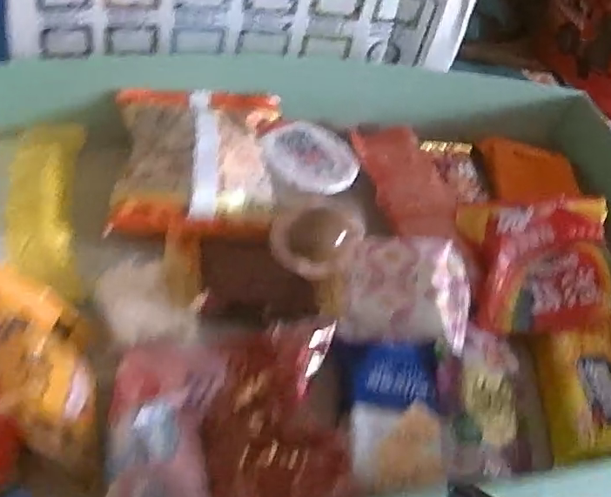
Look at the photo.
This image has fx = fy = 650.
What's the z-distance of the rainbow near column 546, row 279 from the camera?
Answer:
About 29.2 cm from the camera.
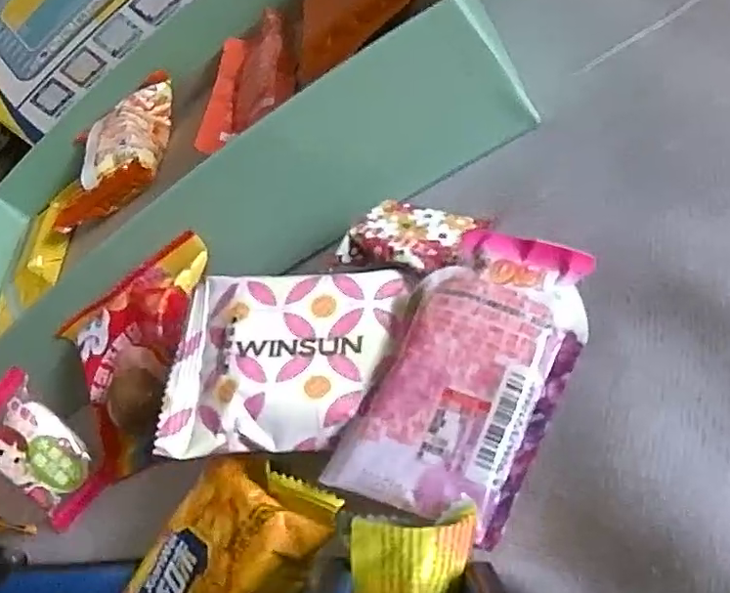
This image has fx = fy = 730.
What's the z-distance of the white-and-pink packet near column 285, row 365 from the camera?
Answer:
About 20.2 cm from the camera.
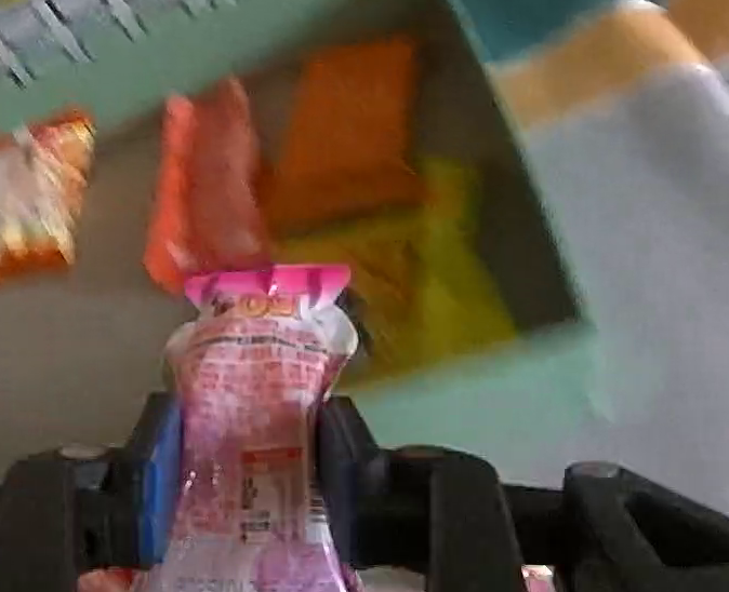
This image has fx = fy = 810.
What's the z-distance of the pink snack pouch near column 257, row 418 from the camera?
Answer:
About 13.6 cm from the camera.
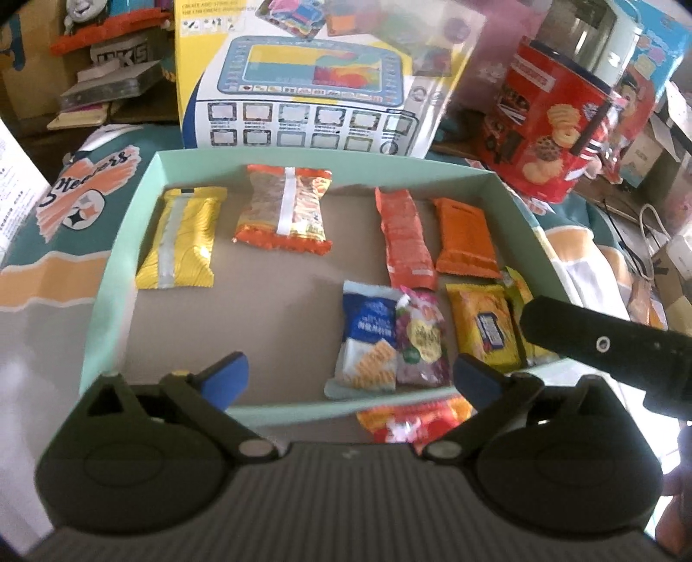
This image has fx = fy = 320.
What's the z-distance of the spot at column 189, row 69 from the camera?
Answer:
About 24.7 cm from the camera.
